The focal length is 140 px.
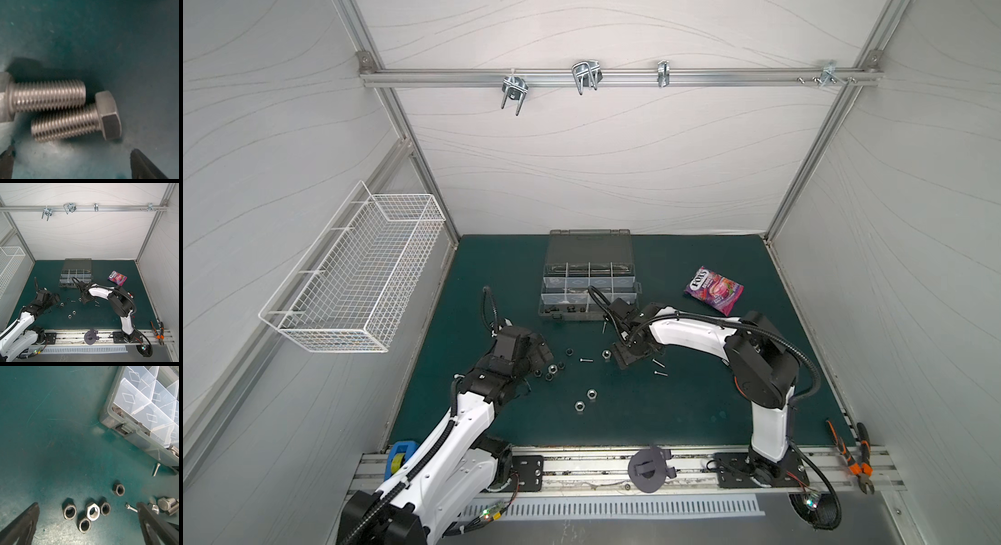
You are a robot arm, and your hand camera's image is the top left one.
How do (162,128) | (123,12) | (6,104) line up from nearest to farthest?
(6,104) < (123,12) < (162,128)

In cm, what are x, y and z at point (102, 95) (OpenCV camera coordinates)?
(0.7, 0.3, 8.2)

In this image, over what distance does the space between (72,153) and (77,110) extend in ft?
0.127

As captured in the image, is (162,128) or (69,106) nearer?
(69,106)

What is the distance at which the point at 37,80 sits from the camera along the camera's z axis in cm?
8.5

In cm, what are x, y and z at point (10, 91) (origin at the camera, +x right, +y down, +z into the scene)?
(-3.9, 0.1, 6.7)

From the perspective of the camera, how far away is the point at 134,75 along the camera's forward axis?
9.8 cm

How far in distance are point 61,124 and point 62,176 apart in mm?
50

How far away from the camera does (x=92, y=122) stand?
83 mm

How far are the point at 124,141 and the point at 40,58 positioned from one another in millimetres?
81

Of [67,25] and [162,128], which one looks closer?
[67,25]

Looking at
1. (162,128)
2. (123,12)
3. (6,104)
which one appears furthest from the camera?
(162,128)

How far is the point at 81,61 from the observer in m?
0.088

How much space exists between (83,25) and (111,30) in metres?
0.017

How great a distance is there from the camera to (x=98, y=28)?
0.084 m

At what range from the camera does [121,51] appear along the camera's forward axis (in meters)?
0.091

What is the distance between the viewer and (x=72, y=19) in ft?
0.259

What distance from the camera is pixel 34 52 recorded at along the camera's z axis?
0.261 ft

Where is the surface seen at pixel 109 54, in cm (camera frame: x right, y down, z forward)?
(1.2, -2.1, 9.0)

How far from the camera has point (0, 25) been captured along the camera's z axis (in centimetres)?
7.1

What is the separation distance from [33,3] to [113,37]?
1.95 inches
